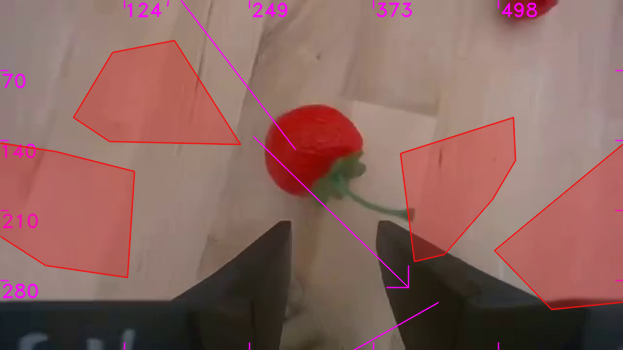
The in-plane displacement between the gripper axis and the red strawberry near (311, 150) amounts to 9 mm to the left and 21 mm up.
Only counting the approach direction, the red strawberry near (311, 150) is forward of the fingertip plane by 28 mm.
